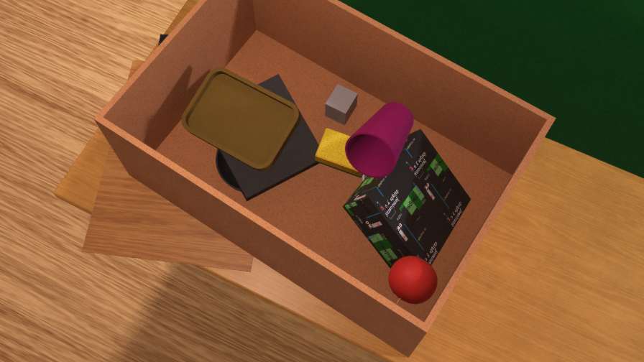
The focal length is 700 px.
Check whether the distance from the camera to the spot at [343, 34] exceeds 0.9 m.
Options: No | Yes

Yes

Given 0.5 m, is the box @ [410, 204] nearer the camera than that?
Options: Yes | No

No

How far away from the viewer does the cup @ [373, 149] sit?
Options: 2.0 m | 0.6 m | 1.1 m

1.1 m

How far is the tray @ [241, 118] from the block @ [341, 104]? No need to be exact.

0.2 m

